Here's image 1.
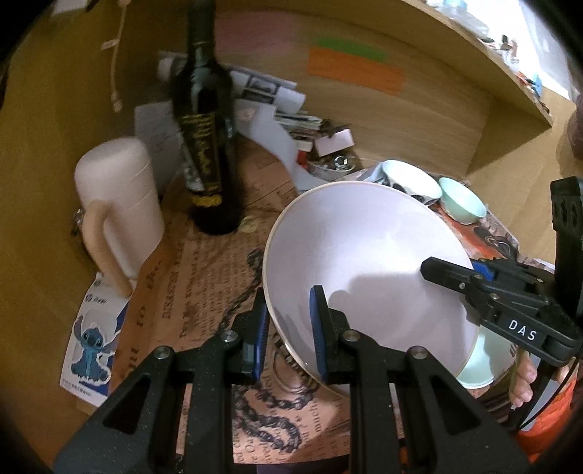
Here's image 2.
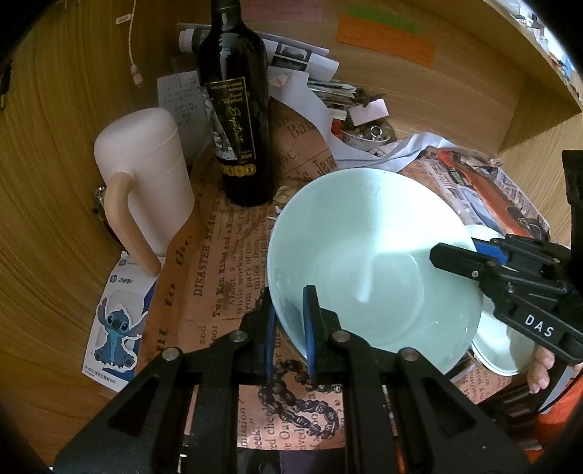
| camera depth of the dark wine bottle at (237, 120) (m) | 0.19 |
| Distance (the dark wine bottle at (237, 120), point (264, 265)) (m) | 0.14 |
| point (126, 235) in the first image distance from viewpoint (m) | 0.17 |
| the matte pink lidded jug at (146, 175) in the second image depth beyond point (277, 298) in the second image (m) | 0.04 |
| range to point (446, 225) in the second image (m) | 0.14 |
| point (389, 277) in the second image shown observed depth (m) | 0.15 |
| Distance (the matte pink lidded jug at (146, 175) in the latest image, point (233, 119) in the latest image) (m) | 0.10 |
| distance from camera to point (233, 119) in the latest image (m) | 0.19 |
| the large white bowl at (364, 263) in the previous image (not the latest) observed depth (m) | 0.18 |
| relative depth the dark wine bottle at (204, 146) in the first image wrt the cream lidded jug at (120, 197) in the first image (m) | 0.06 |
